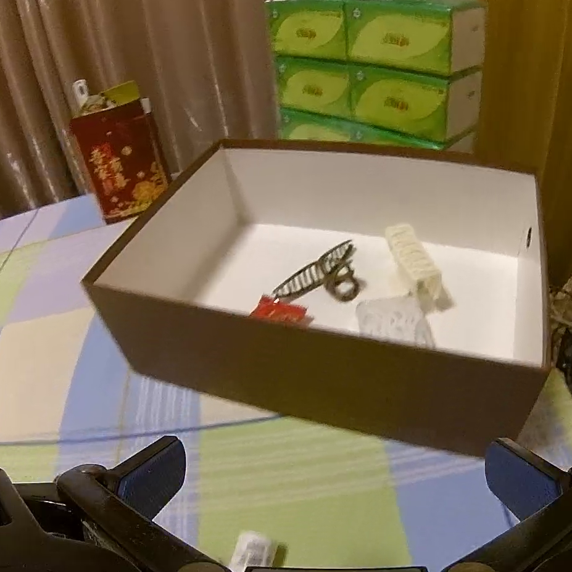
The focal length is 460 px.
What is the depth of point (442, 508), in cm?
31.0
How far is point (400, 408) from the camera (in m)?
0.308
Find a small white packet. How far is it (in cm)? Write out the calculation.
Location: (397, 317)
Opposite edges: (356, 310), (427, 323)
Span in the image = sqrt((427 - 356)^2 + (323 - 310)^2) = 72 px
Real span: about 6.2 cm
Distance from the camera = focal length * real span / span in the image = 460 * 6.2 / 72 = 39.6 cm
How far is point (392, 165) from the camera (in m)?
0.438
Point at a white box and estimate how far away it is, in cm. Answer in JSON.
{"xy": [256, 211], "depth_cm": 53.7}
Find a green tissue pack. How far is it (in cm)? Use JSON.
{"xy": [421, 33], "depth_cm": 40.7}
